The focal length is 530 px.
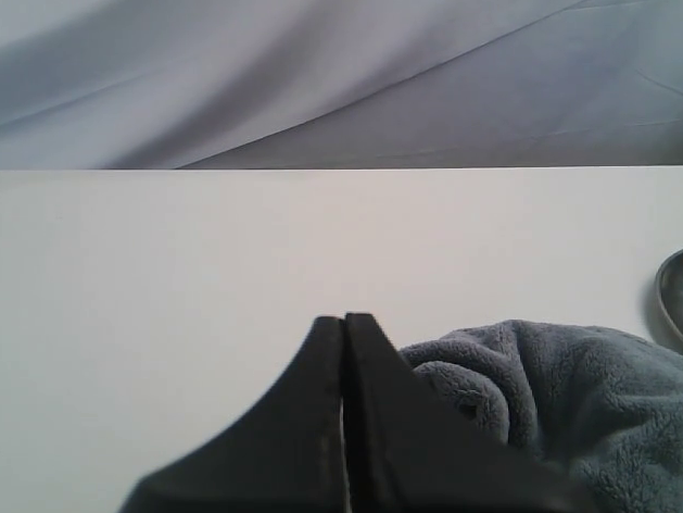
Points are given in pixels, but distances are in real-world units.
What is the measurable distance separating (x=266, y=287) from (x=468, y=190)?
0.938 feet

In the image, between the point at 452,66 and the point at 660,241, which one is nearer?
the point at 660,241

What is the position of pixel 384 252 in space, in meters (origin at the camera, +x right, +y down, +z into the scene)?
(0.042, -0.004, 0.520)

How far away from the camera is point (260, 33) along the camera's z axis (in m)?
0.964

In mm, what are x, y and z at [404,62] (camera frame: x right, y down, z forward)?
(122, -376, 1025)

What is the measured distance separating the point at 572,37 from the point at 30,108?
1042 millimetres

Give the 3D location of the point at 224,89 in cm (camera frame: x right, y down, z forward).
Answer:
(-22.5, -32.0, 101.6)

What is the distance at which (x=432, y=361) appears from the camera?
11.54 inches

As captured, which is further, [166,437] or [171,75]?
[171,75]

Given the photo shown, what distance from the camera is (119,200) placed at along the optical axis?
618mm

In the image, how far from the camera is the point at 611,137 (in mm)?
1133

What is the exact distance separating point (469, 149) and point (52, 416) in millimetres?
966

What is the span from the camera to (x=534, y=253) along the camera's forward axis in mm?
513

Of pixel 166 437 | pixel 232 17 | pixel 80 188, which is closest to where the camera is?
pixel 166 437

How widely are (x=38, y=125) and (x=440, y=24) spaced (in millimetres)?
793

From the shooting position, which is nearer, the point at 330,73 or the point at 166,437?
the point at 166,437

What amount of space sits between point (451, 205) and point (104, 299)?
36.6 centimetres

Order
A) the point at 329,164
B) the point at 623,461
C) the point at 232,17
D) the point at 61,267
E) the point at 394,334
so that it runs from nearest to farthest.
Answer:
the point at 623,461, the point at 394,334, the point at 61,267, the point at 232,17, the point at 329,164

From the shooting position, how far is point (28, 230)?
0.562 meters

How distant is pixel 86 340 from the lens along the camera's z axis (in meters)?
0.422

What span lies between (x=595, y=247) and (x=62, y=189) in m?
0.597

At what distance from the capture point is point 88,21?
0.921m

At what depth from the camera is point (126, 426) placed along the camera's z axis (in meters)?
0.353
